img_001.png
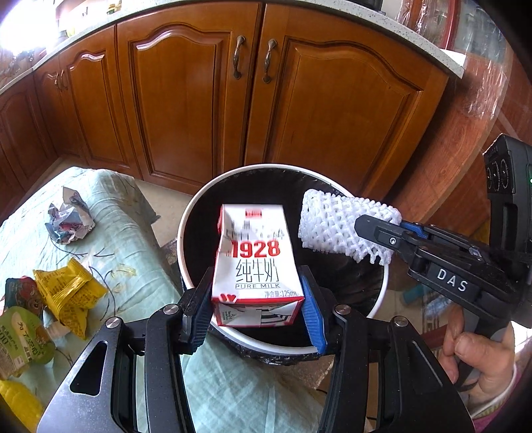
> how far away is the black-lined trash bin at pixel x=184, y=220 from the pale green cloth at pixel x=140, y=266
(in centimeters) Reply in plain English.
It's about 6.3 centimeters.
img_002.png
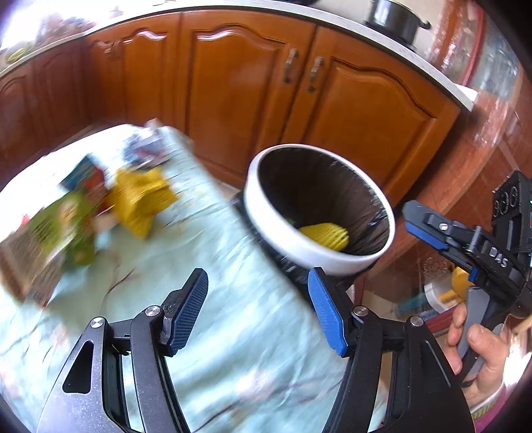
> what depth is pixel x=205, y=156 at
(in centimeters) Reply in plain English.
Roughly 81.2 centimeters.
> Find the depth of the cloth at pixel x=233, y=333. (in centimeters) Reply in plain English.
Roughly 14.6 centimeters.
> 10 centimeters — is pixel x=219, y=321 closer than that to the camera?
No
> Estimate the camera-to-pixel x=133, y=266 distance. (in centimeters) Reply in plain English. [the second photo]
16.2 centimeters, roughly.
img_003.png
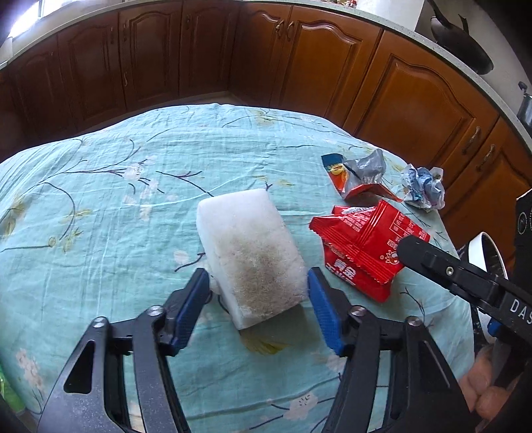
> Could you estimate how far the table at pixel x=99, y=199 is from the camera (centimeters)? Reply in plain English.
14.2 centimeters.
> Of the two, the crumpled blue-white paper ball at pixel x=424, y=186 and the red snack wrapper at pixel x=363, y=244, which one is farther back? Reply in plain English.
The crumpled blue-white paper ball.
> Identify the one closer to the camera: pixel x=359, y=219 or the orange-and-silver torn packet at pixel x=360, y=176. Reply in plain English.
Pixel x=359, y=219 is the nearer one.
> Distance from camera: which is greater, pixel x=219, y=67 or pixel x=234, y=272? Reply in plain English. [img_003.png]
Pixel x=219, y=67, I'd say.
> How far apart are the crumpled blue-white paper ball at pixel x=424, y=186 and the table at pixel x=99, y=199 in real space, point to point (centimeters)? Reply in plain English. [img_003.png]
Approximately 34.8 centimeters.
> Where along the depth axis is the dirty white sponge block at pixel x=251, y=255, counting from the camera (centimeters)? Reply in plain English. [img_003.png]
Roughly 11.0 centimeters from the viewpoint.
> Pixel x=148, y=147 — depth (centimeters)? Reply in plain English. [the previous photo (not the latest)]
Its depth is about 22.3 centimeters.
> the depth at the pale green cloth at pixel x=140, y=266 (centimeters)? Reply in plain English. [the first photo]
The camera is 16.4 centimeters from the pale green cloth at pixel x=140, y=266.
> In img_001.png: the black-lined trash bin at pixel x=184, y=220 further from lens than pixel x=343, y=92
No
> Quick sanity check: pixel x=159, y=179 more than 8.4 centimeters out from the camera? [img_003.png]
Yes
